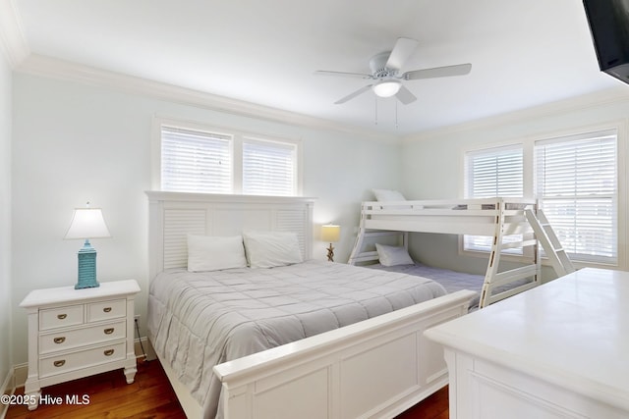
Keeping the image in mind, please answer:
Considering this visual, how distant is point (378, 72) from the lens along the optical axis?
7.83 ft

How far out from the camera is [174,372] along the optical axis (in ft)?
6.41

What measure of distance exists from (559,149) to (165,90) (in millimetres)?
4197

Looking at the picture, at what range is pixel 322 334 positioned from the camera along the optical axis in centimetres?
154

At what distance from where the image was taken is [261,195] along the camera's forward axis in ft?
11.8

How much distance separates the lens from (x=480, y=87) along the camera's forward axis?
3.04 m

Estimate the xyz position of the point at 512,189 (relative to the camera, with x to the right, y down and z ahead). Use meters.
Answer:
(2.44, -0.24, 3.90)

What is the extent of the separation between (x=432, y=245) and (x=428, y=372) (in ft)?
9.45

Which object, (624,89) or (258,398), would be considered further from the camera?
(624,89)

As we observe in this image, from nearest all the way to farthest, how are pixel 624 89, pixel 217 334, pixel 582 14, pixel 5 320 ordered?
pixel 217 334, pixel 582 14, pixel 5 320, pixel 624 89

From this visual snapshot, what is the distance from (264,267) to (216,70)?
6.02 feet

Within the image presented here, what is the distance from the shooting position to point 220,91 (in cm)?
317

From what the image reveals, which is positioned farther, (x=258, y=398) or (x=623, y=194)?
(x=623, y=194)

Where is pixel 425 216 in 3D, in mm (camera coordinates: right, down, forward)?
(1257, 78, 3596)

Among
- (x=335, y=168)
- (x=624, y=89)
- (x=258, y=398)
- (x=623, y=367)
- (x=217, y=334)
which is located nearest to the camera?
(x=623, y=367)

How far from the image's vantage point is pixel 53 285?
2.54m

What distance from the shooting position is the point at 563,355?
2.08 ft

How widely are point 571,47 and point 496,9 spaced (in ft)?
2.92

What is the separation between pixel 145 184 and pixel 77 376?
159 cm

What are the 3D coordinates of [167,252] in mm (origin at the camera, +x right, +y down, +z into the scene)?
(-1385, 408, 2982)

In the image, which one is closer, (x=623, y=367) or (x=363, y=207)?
(x=623, y=367)

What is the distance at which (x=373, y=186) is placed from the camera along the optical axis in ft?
15.8

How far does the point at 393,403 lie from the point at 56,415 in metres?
2.11
